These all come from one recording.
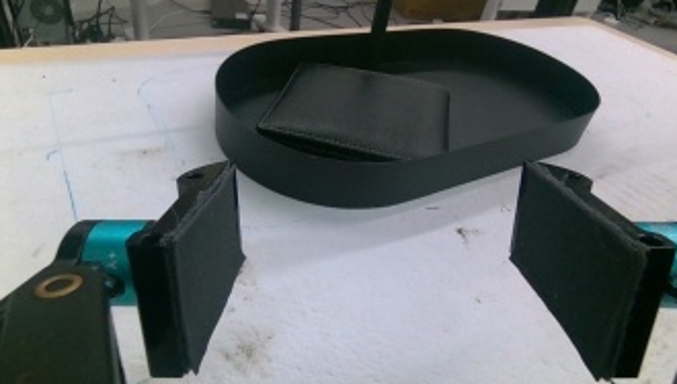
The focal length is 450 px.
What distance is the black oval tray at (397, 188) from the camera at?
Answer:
23.7 centimeters.
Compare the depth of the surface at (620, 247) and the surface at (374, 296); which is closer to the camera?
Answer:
The surface at (620, 247).
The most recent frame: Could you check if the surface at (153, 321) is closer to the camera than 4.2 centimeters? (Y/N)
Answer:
N.
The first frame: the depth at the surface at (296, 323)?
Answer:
18.0 centimeters.
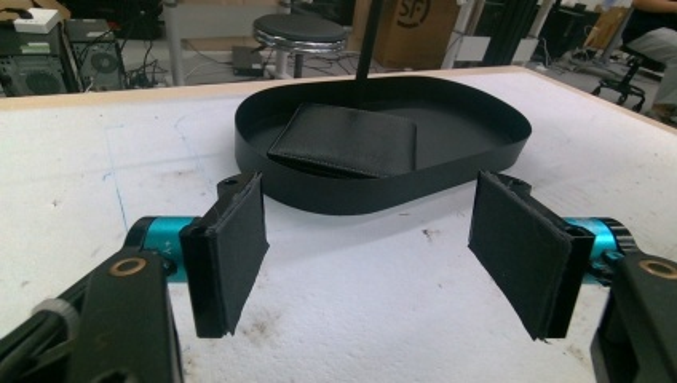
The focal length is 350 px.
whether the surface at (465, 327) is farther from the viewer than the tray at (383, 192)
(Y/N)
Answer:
N.
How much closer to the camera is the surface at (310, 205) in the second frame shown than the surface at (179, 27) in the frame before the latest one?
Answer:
178.5 centimeters.
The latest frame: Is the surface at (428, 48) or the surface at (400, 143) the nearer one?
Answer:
The surface at (400, 143).
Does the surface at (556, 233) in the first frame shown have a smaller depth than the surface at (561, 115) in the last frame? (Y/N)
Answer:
Y.
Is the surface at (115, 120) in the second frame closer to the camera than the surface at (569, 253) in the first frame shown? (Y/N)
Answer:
N.
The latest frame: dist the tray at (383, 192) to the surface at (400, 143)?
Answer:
7.7 centimeters.
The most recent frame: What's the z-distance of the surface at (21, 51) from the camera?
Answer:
103.4 centimeters.
